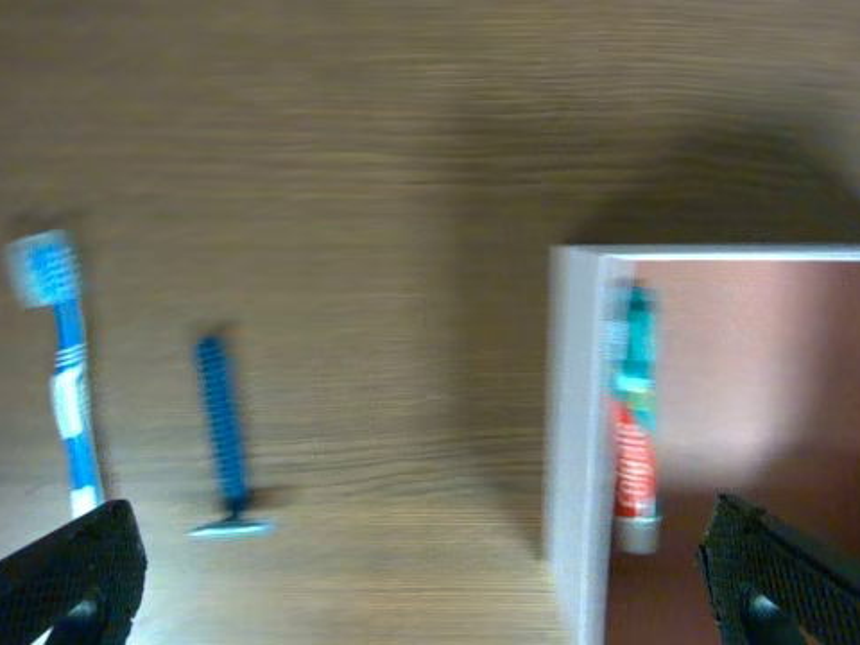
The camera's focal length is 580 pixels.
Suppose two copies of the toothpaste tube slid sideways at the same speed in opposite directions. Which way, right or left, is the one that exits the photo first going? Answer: right
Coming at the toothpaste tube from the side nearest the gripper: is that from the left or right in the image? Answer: left
